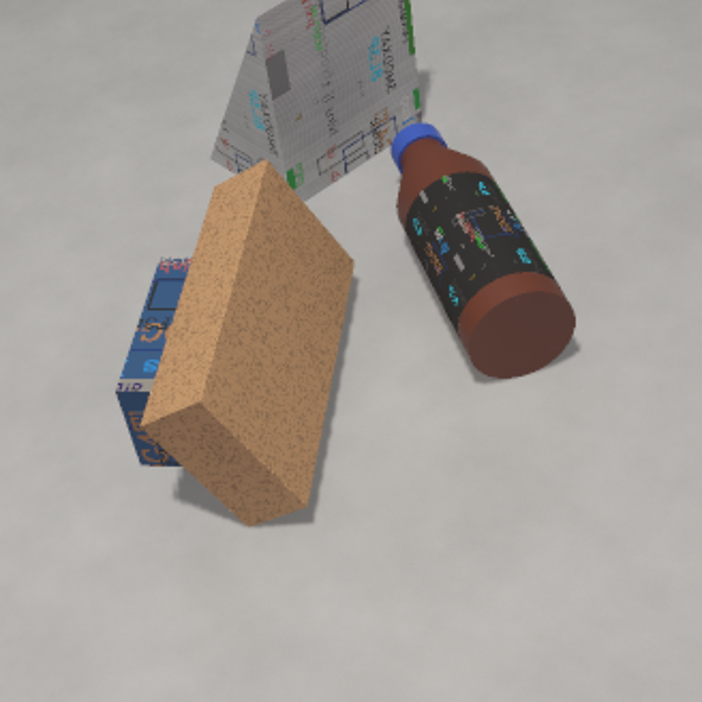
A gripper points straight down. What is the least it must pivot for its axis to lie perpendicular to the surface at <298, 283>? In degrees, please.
About 62°
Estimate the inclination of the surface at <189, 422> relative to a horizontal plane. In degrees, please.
About 90°
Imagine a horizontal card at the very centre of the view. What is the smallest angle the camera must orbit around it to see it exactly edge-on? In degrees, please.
About 43°
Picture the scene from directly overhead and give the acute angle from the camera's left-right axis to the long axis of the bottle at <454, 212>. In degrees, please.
About 74°
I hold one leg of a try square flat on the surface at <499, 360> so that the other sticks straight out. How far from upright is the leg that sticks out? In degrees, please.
About 90°
